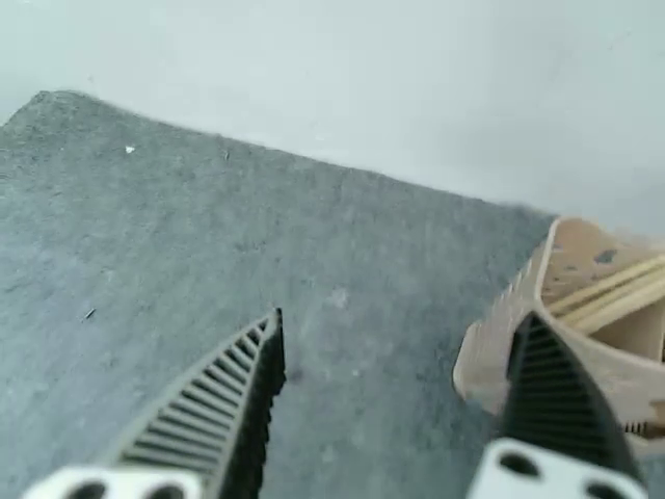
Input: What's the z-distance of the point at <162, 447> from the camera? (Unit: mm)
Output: The depth is 82 mm.
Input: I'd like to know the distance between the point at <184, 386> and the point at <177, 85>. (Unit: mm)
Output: Somewhere around 428 mm.
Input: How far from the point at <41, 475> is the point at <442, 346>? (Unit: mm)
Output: Approximately 289 mm.
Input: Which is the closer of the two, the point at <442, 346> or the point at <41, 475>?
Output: It looks like the point at <41, 475> is nearer.
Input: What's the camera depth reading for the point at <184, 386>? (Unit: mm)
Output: Around 96 mm.
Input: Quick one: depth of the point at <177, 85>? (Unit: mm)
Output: I'd say 465 mm.
